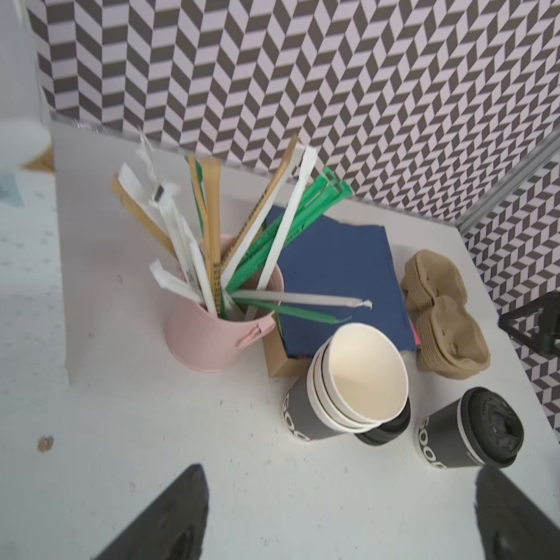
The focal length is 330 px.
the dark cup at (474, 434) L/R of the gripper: right
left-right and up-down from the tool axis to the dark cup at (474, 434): right: 17.0 centimeters, then down: 22.9 centimeters
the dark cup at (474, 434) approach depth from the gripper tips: 21.1 centimeters
